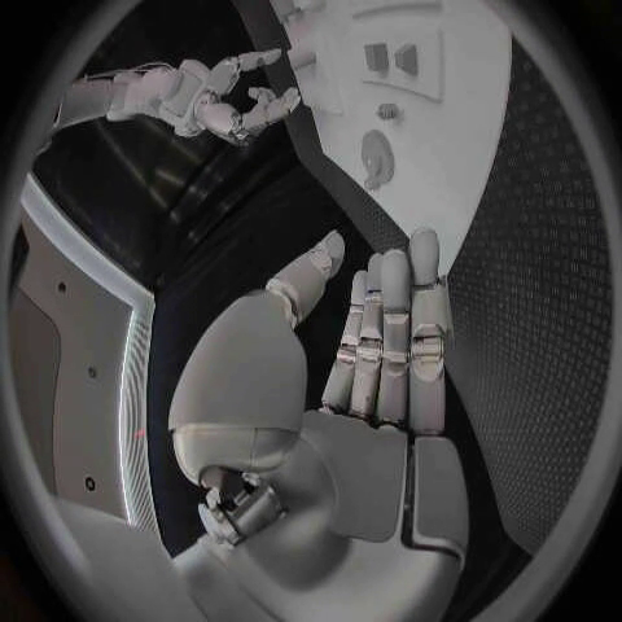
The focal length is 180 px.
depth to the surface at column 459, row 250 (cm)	14.3
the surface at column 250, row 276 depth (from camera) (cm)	97.0
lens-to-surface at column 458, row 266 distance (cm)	15.4
